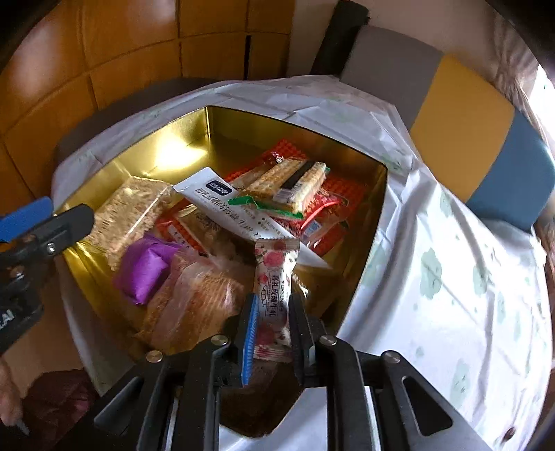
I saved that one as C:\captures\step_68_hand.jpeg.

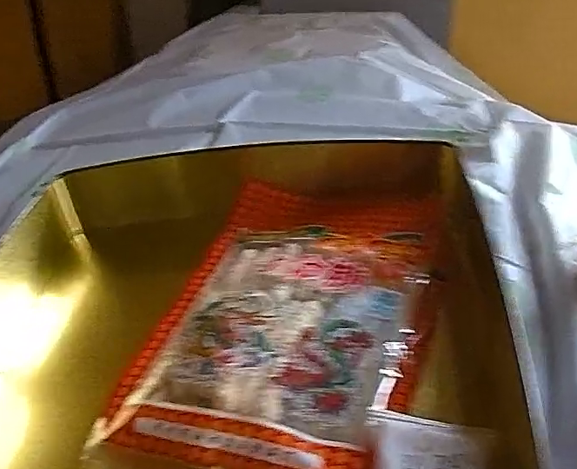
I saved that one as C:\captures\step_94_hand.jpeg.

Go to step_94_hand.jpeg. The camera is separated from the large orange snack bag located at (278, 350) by 23.6 cm.
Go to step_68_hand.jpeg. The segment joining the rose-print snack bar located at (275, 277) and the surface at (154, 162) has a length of 23.7 cm.
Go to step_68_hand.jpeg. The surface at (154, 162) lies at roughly 24.5 cm from the camera.
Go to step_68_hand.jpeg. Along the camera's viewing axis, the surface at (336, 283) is 16.6 cm out.
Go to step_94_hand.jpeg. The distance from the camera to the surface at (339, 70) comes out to 57.3 cm.
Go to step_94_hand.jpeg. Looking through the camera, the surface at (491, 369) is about 20.9 cm away.
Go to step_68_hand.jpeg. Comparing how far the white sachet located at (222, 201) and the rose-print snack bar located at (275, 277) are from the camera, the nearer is the rose-print snack bar.
